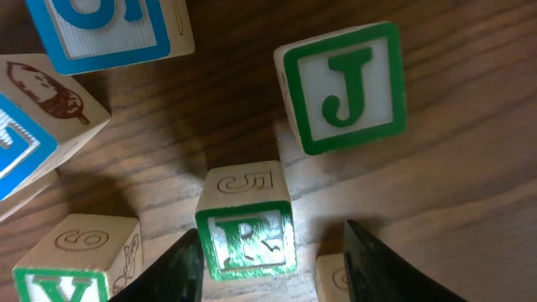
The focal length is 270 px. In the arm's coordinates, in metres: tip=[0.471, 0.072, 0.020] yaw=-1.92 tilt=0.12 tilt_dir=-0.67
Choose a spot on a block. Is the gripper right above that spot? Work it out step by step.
Block: pixel (340, 67)
Going straight down, the gripper lands at: (265, 249)
Gap right in the image ≈ 0.020 m
Gap up in the image ≈ 0.060 m
Image right, in the arm's axes = (cos(yaw), sin(yaw)) = (cos(-1.92), sin(-1.92)) = (-0.342, -0.940)
Image up, in the arm's axes = (-sin(yaw), cos(yaw)) = (0.940, -0.342)
Move = gap right × image right + gap up × image up = 0.020 × (-0.342, -0.940) + 0.060 × (0.940, -0.342) = (0.050, -0.039) m
Goal = tip + move = (0.471, 0.072) + (0.050, -0.039) = (0.521, 0.033) m
Length of the move = √(0.050² + (-0.039)²) = 0.063 m
Lined up (within 0.02 m)? 0.063 ≥ 0.02, so no
